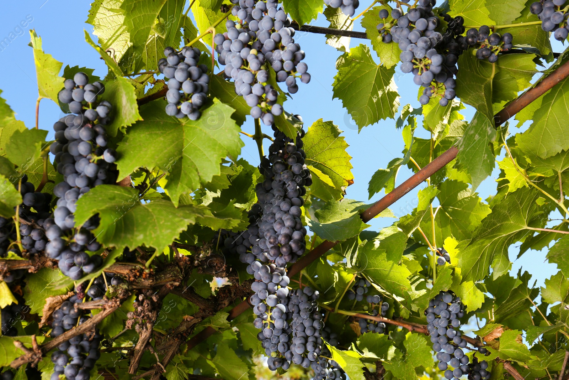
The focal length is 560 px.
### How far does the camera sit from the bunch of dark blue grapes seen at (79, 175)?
It's 23.8 in away.

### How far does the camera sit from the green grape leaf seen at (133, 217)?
It's 23.6 in away.

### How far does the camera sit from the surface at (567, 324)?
It's 34.4 in away.

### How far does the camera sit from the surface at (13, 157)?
It's 23.7 in away.

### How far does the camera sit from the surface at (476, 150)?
It's 29.0 in away.

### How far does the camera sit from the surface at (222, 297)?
It's 32.9 in away.

